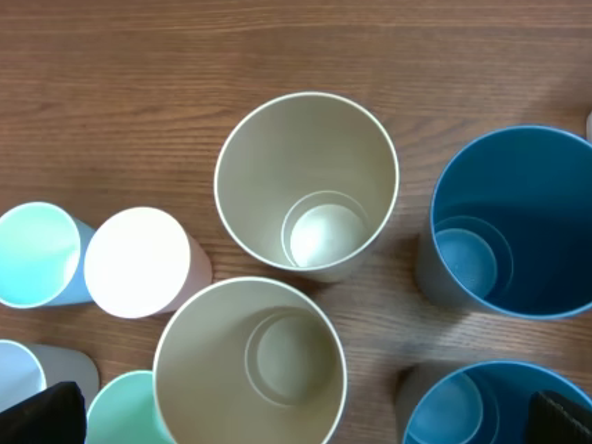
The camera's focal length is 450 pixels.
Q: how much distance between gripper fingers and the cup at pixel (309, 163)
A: roughly 0.229 m
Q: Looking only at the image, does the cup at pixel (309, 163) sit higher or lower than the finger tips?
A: higher
